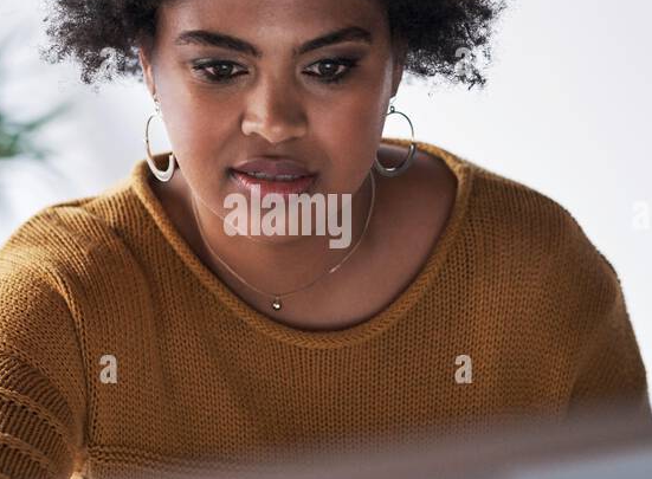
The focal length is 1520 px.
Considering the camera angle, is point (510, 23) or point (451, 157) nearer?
point (451, 157)

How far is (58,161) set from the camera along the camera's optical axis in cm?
287

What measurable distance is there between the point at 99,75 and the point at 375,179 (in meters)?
0.18

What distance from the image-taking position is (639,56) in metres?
1.25

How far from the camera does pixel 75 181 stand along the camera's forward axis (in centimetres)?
286

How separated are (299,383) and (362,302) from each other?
0.06m

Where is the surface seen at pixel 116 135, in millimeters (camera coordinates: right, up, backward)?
(-383, 190, -2773)

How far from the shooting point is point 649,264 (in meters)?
1.07

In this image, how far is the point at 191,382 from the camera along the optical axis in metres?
0.88

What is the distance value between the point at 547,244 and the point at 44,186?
2.11m

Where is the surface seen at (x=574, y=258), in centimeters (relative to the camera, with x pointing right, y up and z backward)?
(15, -1, -91)

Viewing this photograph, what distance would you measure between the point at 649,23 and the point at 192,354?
0.49m

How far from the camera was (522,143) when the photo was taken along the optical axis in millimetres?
1410

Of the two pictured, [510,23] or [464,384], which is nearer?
[464,384]

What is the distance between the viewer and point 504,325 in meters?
0.90

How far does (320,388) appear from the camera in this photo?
2.91ft

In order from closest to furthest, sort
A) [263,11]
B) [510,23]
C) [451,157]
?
1. [263,11]
2. [451,157]
3. [510,23]

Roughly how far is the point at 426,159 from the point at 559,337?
0.15 m

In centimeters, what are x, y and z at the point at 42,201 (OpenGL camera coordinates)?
(-56, 7, -297)

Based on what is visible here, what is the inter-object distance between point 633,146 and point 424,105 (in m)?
0.29

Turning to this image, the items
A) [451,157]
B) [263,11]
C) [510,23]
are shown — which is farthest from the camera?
[510,23]

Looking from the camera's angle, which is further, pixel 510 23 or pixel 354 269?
pixel 510 23

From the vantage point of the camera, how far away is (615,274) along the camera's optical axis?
3.01 ft
